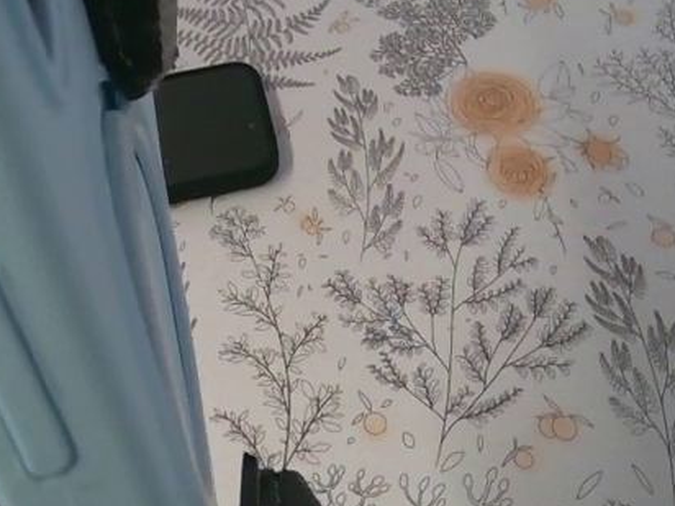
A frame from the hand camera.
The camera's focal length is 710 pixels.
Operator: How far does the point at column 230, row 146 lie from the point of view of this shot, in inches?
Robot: about 13.3 inches
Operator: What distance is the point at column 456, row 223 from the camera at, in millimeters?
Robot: about 329 millimeters
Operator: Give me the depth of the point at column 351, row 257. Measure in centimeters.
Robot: about 31.9 centimeters
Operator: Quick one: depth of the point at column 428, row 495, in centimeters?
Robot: about 26.9 centimeters
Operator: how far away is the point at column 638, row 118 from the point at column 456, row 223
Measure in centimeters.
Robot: about 10.4 centimeters
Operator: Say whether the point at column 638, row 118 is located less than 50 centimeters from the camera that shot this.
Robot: yep
